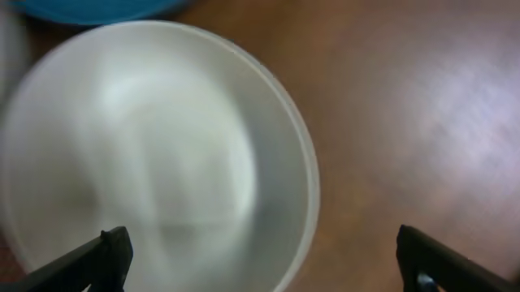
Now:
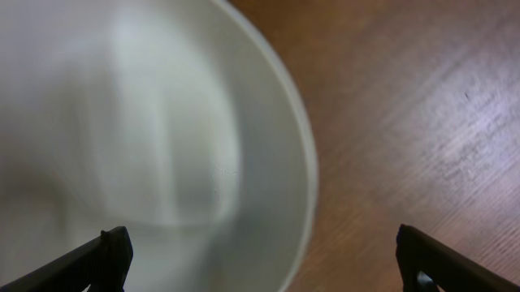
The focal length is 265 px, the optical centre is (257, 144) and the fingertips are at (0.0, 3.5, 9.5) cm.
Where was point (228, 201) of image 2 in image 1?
[247, 197]
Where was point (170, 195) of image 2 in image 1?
[196, 197]
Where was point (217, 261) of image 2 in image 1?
[244, 249]
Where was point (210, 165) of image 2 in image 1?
[227, 167]
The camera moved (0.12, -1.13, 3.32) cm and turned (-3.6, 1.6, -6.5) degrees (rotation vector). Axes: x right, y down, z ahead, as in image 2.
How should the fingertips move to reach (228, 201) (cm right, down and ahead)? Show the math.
Same point in image 1: (247, 197)
Lens distortion: small
Corrected for the turn = (247, 197) rotated by (3.6, -1.6, 6.5) degrees = (235, 178)
Disparity in y = 178 − 201 = -23 px
Pixels from centre = 178 − 144 = 34 px
Depth = (focal length × move down − pixels from centre × move ahead) / disparity = (265 × (-1.13) − 34 × 3.32) / (-23) = (-299.45 − 112.88) / (-23) = -412.33 / (-23) = 17.9 cm
Right of the camera = (x − centre x) × depth / focal length = (228 − 257) × 17.9 / 265 = -2.0 cm
Down from the camera = (y − centre y) × depth / focal length = (201 − 144) × 17.9 / 265 = 3.9 cm
From the fingertips = (right, down, depth) − fingertips = (-2.0, 3.9, 17.9) − (0.0, 3.5, 9.5) = (-2.0, 0.4, 8.4) cm
If I closed now, would that point be between the fingertips? no
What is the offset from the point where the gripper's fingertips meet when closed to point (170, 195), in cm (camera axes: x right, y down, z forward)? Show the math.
Same point in image 1: (196, 197)
Lens distortion: small
Corrected for the turn = (196, 197) rotated by (3.6, -1.6, 6.5) degrees = (184, 173)
Disparity in y = 173 − 195 = -22 px
Pixels from centre = 173 − 144 = 29 px
Depth = (focal length × move down − pixels from centre × move ahead) / disparity = (265 × (-1.13) − 29 × 3.32) / (-22) = (-299.45 − 96.28) / (-22) = -395.73 / (-22) = 18.0 cm
Right of the camera = (x − centre x) × depth / focal length = (170 − 257) × 18.0 / 265 = -5.9 cm
Down from the camera = (y − centre y) × depth / focal length = (195 − 144) × 18.0 / 265 = 3.5 cm
From the fingertips = (right, down, depth) − fingertips = (-5.9, 3.5, 18.0) − (0.0, 3.5, 9.5) = (-5.9, 0.0, 8.5) cm
If I closed now, would that point be between the fingertips? no
